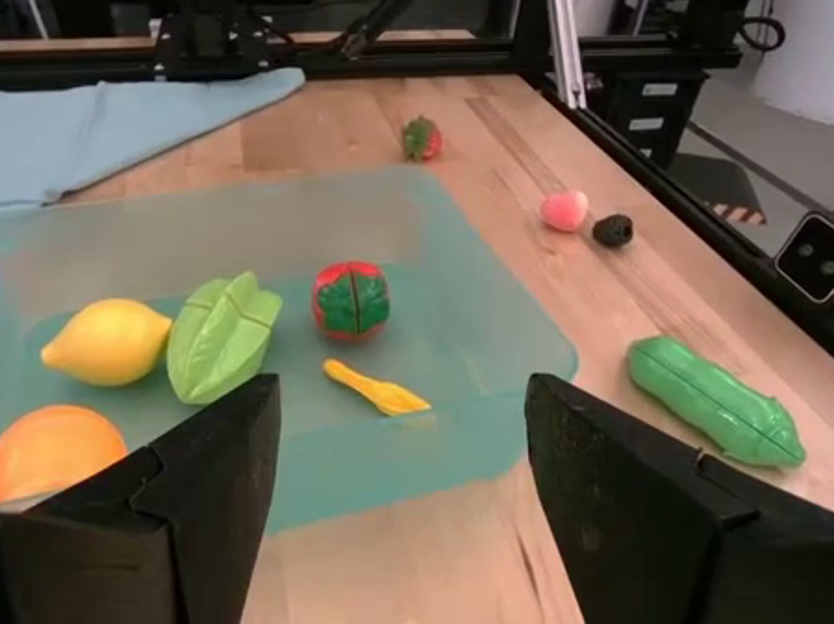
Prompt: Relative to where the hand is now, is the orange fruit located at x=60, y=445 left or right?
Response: left

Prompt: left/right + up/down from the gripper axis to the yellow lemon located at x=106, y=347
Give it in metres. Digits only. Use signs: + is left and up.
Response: 0.128, -0.065

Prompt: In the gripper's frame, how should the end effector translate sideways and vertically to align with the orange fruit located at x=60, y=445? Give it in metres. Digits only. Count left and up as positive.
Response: 0.117, -0.070

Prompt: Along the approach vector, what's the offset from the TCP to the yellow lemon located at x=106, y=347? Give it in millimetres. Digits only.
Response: 164

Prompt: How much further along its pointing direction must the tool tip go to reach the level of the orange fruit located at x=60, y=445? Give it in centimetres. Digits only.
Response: 9.0

